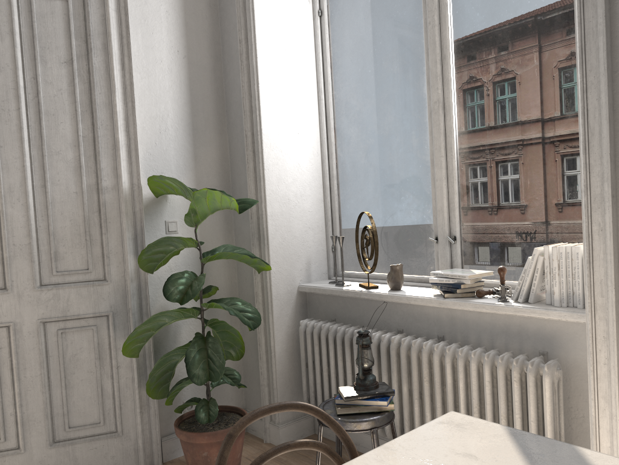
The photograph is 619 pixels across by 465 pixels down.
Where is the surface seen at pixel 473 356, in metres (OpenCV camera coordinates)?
(0.70, 0.51, 2.28)

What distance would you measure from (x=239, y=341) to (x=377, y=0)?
6.86 feet

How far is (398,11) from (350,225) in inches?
49.5

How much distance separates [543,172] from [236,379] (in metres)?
1.81

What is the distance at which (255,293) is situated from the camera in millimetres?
3226

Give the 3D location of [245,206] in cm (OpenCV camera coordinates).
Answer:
(-31, -15, 261)

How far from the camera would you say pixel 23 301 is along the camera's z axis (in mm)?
2826

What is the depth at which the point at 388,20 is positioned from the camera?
3005mm

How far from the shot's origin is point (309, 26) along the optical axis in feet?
11.1

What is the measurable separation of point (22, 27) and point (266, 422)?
2.59m

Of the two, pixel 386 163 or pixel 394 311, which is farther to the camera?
pixel 386 163

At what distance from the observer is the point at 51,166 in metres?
2.87

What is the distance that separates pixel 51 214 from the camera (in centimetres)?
288

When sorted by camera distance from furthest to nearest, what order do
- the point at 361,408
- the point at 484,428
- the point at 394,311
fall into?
the point at 394,311, the point at 361,408, the point at 484,428

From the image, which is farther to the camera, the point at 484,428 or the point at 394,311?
the point at 394,311

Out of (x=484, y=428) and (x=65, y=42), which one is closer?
(x=484, y=428)

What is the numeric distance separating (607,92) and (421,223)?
4.44ft

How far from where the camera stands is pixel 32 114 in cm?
284

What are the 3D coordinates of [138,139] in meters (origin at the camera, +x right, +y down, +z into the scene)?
(-0.95, -0.54, 2.97)

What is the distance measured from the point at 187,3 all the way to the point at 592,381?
9.52ft

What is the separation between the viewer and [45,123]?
9.38ft

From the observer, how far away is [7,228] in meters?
2.80

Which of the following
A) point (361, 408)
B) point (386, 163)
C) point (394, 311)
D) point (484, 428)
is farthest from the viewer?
point (386, 163)
